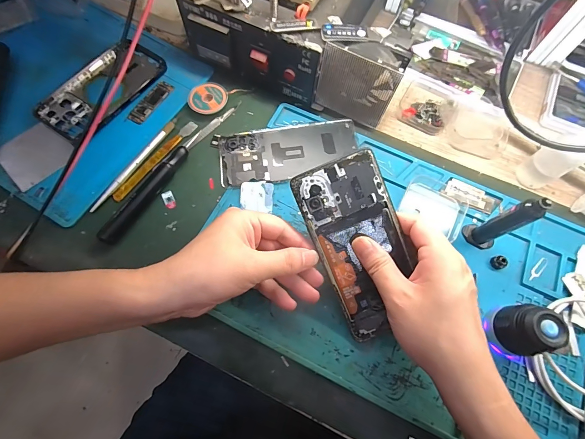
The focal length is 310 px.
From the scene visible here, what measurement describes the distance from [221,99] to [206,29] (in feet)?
0.232

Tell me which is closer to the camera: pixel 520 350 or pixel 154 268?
pixel 154 268

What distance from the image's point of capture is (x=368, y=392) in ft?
0.877

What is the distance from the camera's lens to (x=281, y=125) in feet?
1.175

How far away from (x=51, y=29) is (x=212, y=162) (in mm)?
274

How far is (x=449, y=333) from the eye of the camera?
0.657 feet

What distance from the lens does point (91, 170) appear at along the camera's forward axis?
0.326 metres

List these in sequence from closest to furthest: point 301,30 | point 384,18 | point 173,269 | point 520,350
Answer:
1. point 173,269
2. point 520,350
3. point 301,30
4. point 384,18

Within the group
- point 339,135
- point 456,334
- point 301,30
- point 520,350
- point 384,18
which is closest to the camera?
point 456,334

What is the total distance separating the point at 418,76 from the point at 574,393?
370mm

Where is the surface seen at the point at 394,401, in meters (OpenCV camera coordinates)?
(0.087, 0.156, 0.265)

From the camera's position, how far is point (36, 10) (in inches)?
15.20

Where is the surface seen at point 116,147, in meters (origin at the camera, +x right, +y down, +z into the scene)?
(-0.193, -0.079, 0.339)

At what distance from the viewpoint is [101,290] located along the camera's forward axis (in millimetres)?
216

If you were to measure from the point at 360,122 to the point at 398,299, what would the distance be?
8.89 inches

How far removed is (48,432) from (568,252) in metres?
1.235

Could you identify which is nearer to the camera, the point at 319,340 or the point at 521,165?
the point at 319,340

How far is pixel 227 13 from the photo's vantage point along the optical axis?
301 mm

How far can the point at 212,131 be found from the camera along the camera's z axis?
354 millimetres

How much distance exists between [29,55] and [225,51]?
24.3cm

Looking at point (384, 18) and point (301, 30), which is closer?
point (301, 30)

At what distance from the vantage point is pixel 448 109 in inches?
14.51

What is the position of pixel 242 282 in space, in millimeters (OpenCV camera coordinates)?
(-37, 46, 227)
